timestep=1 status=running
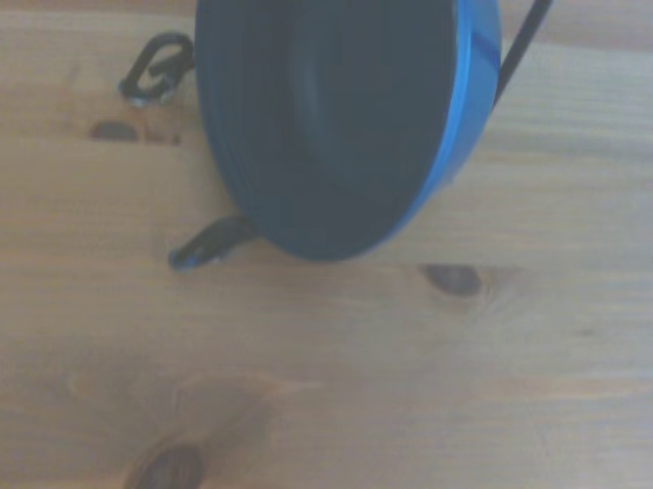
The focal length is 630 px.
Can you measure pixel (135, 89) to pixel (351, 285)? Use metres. around 0.126 m
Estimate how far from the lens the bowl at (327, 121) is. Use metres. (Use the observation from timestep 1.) around 0.273 m
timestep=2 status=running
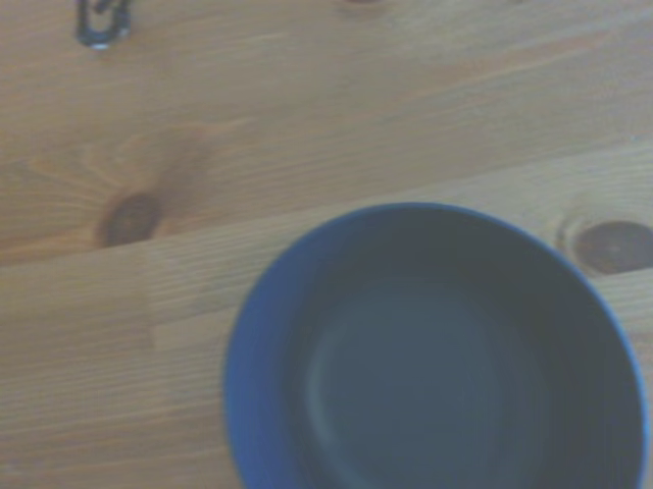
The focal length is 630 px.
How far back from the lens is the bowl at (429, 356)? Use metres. around 0.233 m
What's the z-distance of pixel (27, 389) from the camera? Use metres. around 0.258 m
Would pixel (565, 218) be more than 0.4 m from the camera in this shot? no
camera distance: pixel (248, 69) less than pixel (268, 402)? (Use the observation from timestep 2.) no
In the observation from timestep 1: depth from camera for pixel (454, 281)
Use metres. around 0.276 m
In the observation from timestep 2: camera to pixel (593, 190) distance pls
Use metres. around 0.237 m
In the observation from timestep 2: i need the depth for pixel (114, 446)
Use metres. around 0.249 m
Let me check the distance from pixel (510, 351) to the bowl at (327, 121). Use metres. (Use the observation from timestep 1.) around 0.128 m
